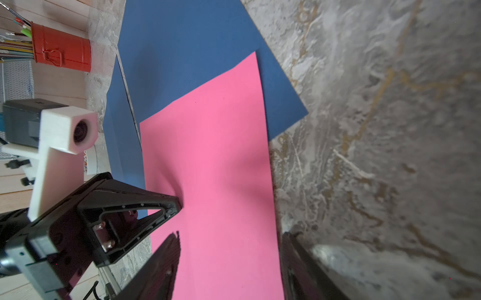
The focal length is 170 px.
- Left or right of the claw is the pink paper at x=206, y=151? Answer in a sentence.
- Relative to the gripper, the pink paper is on the left.
- From the tips of the fingers, how far forward along the approach axis is the pink paper? Answer in a sentence.
- The fingertips would draw level with the pink paper after a forward move of 0.062 metres.
- Should the gripper go up or down in the onboard camera view so it's aimed squarely at the pink paper? Answer in a sentence.
- To aim directly at the pink paper, the end effector must shift, in its own camera frame, up.
